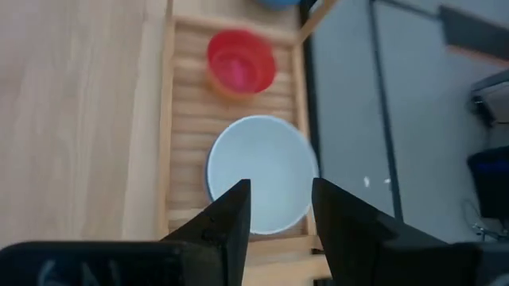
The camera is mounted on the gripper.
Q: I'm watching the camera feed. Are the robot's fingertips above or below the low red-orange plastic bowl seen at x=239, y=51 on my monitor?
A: In the image, the robot's fingertips are below the low red-orange plastic bowl seen at x=239, y=51.
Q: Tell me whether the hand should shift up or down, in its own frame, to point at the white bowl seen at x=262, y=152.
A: It's down.
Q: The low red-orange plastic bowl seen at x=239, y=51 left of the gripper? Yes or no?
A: Yes
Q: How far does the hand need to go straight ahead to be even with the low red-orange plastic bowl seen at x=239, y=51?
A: About 38.7 centimeters along the axis.
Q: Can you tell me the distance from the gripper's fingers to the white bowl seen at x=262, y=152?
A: 23.1 centimeters.
